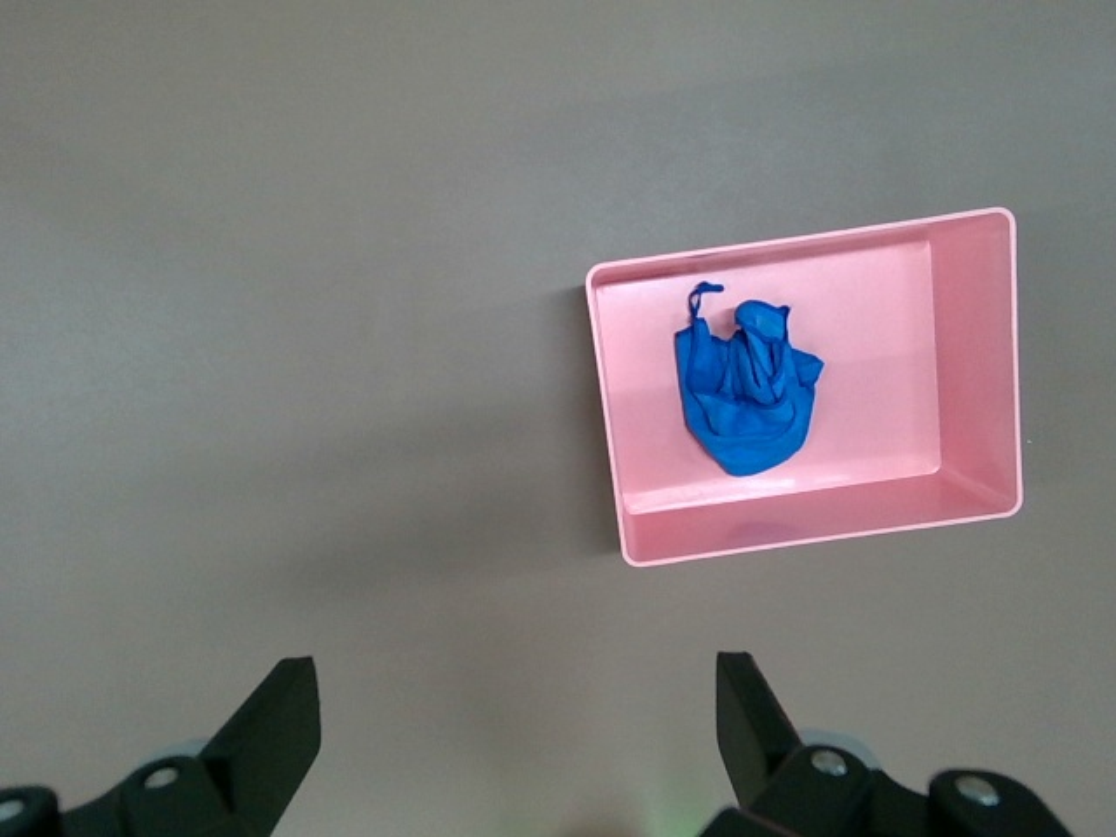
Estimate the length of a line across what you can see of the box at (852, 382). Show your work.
Actual size ≈ 32.9 cm
Opposite edges: (606, 416), (1016, 360)
Apparent size = √((1016 − 606)² + (416 − 360)²) = 414 px
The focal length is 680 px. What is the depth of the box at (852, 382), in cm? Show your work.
Depth = focal length × actual size ÷ apparent size = 680 × 32.9 ÷ 414 = 54.0 cm
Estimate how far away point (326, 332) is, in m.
0.61
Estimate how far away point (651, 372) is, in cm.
61.1
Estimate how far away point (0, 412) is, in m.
0.63
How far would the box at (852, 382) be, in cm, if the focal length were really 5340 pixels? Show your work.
Depth = focal length × actual size ÷ apparent size = 5340 × 32.9 ÷ 414 = 424.4 cm
